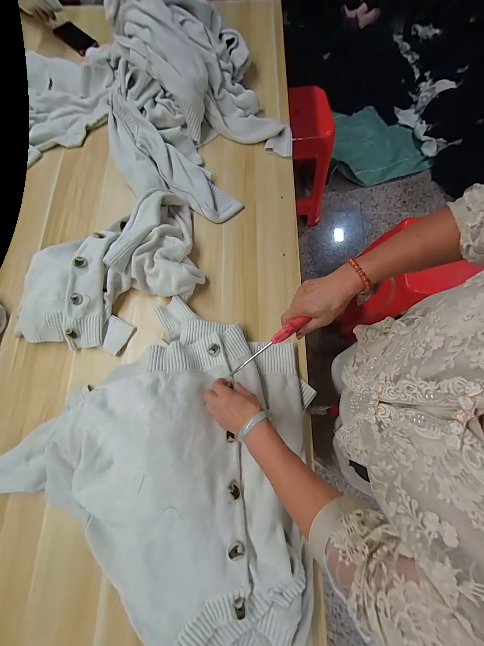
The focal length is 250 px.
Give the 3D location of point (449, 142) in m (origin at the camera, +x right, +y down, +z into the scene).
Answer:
(1.255, -1.087, 1.505)

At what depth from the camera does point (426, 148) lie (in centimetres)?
156.4

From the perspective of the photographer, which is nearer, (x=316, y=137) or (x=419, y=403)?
(x=419, y=403)

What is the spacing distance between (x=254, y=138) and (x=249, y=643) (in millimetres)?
1127

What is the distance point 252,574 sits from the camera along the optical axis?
40.9 cm

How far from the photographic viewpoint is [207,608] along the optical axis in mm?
400

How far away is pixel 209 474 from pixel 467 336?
407 mm

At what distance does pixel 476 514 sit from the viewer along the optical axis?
0.177 m

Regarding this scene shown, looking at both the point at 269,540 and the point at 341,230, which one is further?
the point at 341,230

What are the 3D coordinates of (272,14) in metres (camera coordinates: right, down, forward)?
(0.103, -1.053, 0.851)

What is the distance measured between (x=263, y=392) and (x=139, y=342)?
31.5cm

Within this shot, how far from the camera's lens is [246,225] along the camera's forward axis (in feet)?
2.180

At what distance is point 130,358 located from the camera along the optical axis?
578 millimetres

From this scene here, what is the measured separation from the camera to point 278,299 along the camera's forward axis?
633 mm

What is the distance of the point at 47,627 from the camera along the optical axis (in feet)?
1.555

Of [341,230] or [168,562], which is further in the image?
[341,230]

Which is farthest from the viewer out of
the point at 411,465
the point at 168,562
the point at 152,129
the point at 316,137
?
the point at 316,137

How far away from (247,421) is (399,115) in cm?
228.6

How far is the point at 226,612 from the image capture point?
0.394 meters

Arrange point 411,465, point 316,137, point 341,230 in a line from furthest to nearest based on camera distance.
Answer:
1. point 341,230
2. point 316,137
3. point 411,465

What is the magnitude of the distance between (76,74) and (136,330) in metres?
0.810

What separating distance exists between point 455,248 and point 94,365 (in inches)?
28.29

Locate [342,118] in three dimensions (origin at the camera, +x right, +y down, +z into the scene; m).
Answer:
(0.679, -1.386, 1.691)
